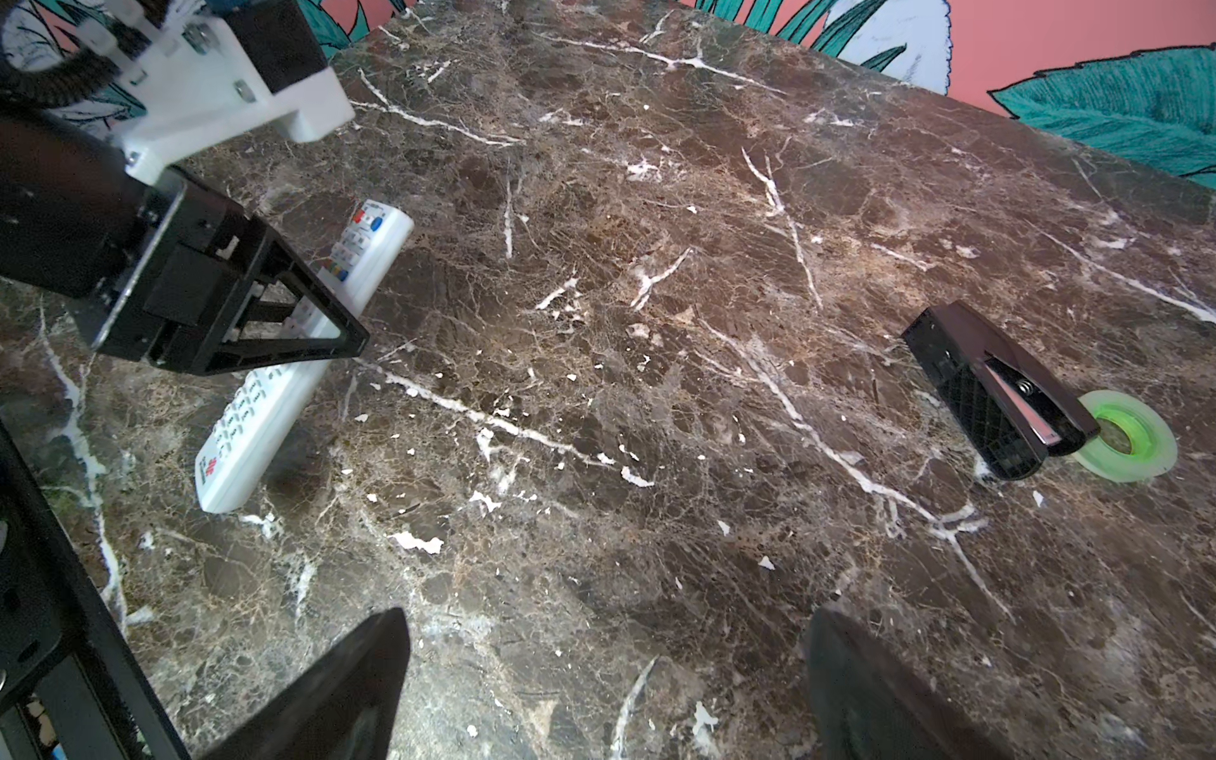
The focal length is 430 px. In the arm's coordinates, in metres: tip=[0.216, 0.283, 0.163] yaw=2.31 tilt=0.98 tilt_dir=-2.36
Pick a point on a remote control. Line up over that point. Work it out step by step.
Remote control: pixel (247, 436)
Where the gripper would land: (615, 643)
Error right in the picture ≈ -0.198 m
Error up in the picture ≈ 0.094 m
Picture right, in the arm's axes = (cos(yaw), sin(yaw)) = (cos(2.31), sin(2.31)) = (-0.674, 0.739)
Picture up, in the arm's axes = (-sin(yaw), cos(yaw)) = (-0.739, -0.674)
Move = error right * picture right + error up * picture up = -0.198 * (-0.674, 0.739) + 0.094 * (-0.739, -0.674) = (0.064, -0.210) m
Target = tip + move = (0.216, 0.283) + (0.064, -0.210) = (0.280, 0.073) m
Distance to move = sqrt(0.064^2 + (-0.210)^2) = 0.220 m
Already lined up (within 0.02 m)? 0.220 >= 0.02, so no
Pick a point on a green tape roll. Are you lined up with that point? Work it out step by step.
Green tape roll: pixel (1095, 460)
Where the gripper would land: (615, 643)
Error right in the picture ≈ 0.286 m
Error up in the picture ≈ 0.086 m
Picture right, in the arm's axes = (cos(yaw), sin(yaw)) = (cos(2.31), sin(2.31)) = (-0.674, 0.739)
Picture up, in the arm's axes = (-sin(yaw), cos(yaw)) = (-0.739, -0.674)
Move = error right * picture right + error up * picture up = 0.286 * (-0.674, 0.739) + 0.086 * (-0.739, -0.674) = (-0.256, 0.153) m
Target = tip + move = (0.216, 0.283) + (-0.256, 0.153) = (-0.040, 0.436) m
Distance to move = sqrt((-0.256)^2 + 0.153^2) = 0.298 m
Lined up (within 0.02 m)? 0.298 >= 0.02, so no
